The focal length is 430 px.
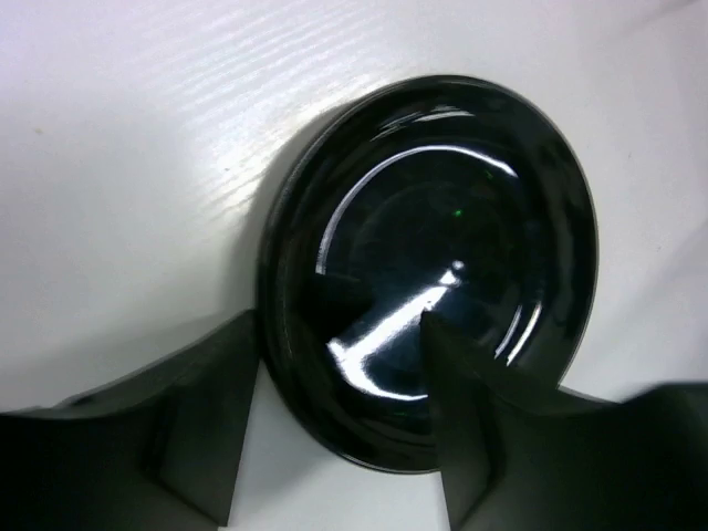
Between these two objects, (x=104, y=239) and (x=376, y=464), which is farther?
(x=376, y=464)

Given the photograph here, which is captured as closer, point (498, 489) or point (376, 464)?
point (498, 489)

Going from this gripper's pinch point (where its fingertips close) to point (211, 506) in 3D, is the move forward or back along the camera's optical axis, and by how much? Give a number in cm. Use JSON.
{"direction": "back", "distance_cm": 5.1}

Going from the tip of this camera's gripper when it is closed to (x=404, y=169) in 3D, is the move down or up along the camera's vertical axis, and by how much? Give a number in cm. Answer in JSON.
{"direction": "up", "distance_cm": 5.3}

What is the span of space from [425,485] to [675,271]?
17.9 centimetres

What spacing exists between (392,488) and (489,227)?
117 mm

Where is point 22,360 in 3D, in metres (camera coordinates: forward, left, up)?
(0.125, 0.097, -0.027)

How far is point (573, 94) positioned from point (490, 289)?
0.095 meters

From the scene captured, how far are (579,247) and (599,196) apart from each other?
0.039 m

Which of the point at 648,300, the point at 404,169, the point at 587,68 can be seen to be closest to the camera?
the point at 404,169

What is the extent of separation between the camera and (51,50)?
0.116 m

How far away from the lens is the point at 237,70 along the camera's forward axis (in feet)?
0.443

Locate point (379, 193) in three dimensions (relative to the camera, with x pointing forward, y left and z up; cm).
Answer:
(15.4, -0.8, 2.6)

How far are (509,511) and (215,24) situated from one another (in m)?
0.145

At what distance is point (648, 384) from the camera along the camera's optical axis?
0.243 metres

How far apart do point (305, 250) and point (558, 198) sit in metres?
0.105

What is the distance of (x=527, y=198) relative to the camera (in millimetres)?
173

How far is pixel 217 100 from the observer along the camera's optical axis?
13.4 cm

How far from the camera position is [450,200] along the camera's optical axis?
164 mm

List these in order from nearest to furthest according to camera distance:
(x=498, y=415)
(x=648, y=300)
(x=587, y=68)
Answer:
(x=498, y=415)
(x=587, y=68)
(x=648, y=300)

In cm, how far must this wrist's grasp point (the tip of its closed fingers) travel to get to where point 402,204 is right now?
4.8

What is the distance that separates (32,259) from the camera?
12.2 centimetres

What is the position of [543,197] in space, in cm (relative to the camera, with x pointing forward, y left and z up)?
(17.4, -7.5, 2.8)

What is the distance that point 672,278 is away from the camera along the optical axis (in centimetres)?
23.7

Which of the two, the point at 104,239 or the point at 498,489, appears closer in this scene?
the point at 498,489

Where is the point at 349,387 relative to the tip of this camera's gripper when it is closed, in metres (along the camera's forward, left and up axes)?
(0.011, -0.003, -0.026)

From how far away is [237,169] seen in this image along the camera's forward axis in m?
0.140
